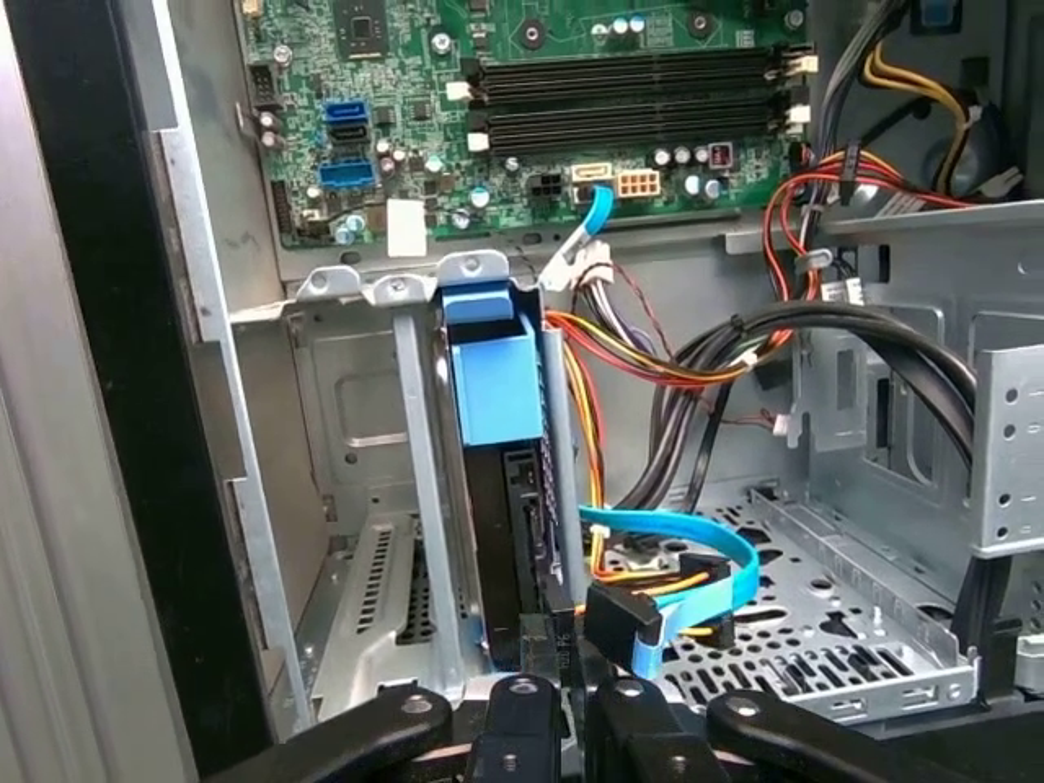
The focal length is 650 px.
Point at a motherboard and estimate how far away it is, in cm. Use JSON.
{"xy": [486, 113], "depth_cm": 28.0}
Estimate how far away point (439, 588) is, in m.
0.176
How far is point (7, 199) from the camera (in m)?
0.283
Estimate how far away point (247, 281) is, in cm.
24.2
